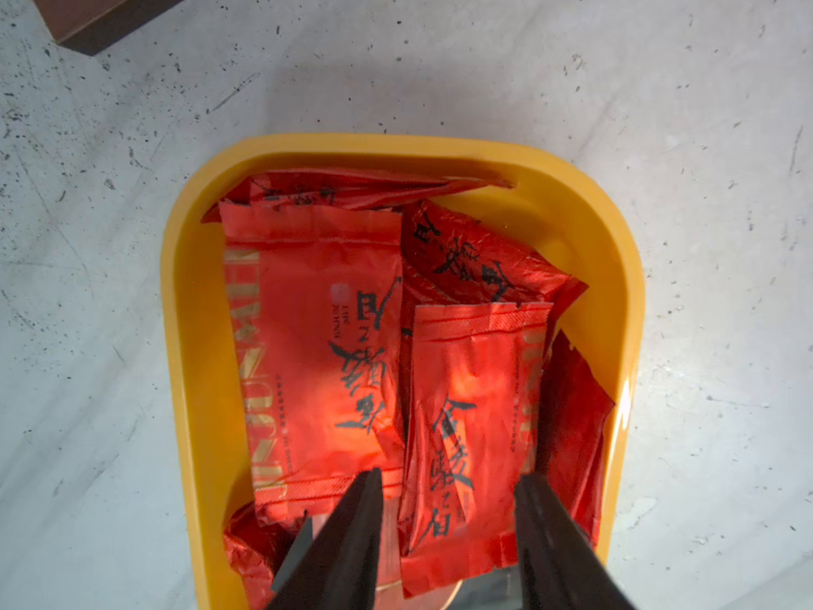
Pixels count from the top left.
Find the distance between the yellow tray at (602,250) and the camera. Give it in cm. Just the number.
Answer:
12
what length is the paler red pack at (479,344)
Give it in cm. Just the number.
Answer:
10
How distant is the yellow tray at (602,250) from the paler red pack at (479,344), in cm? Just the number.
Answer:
5
